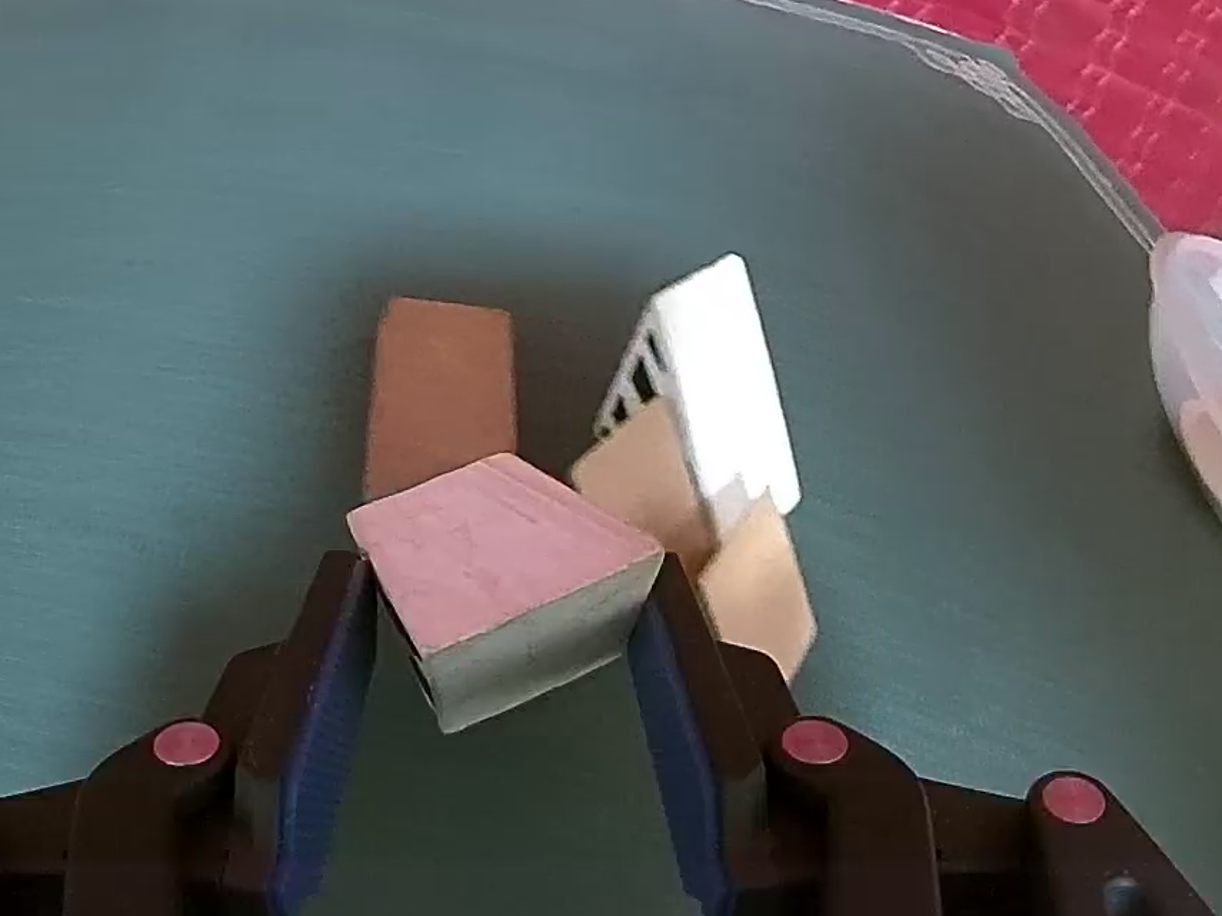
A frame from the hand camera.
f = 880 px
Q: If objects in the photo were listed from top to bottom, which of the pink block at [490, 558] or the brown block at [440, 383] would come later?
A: The pink block
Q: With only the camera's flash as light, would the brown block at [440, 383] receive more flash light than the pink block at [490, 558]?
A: No
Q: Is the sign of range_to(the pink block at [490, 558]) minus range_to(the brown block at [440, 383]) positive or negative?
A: Negative
